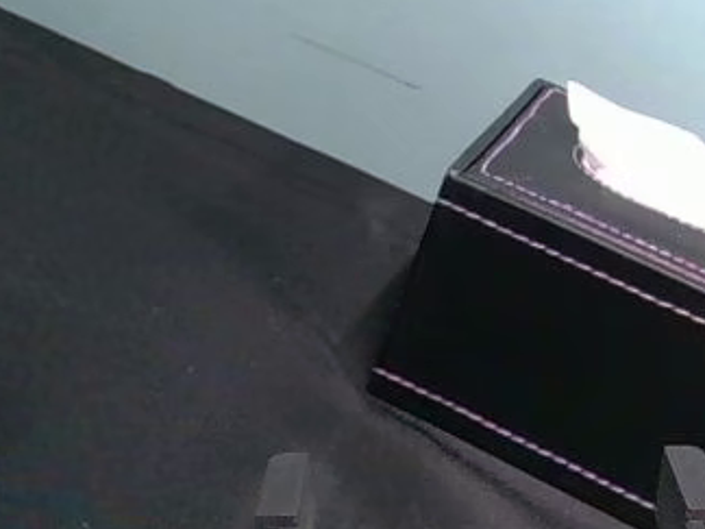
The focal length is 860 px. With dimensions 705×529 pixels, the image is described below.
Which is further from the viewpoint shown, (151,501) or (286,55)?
(286,55)

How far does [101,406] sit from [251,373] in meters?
0.053

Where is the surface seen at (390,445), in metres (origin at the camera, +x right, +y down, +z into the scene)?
(0.014, 0.062, 0.300)

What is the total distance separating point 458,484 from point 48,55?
1.072 feet

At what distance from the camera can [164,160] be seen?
1.365 feet

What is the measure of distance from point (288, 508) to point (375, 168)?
1.969ft

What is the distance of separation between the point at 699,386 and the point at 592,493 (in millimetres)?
59

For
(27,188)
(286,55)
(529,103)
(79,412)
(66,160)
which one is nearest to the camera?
(79,412)

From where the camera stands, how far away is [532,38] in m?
0.645

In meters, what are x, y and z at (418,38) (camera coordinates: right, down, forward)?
(0.054, -0.183, 0.683)

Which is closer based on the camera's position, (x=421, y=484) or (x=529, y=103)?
(x=421, y=484)

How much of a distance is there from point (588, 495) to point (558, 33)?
43.1 cm

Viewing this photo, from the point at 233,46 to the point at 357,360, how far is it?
49.7cm

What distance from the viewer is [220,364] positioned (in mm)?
312

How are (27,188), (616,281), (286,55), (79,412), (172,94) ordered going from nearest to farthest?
1. (616,281)
2. (79,412)
3. (27,188)
4. (172,94)
5. (286,55)

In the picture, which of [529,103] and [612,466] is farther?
[529,103]

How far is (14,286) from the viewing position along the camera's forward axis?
31.9cm

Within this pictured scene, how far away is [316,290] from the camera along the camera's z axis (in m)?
0.362

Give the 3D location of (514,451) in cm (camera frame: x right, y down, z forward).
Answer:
(5.7, 6.6, 30.2)

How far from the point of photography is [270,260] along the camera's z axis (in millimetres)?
371

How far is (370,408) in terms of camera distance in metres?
0.312

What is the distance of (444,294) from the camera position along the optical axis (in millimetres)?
286

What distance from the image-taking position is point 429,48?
684 mm
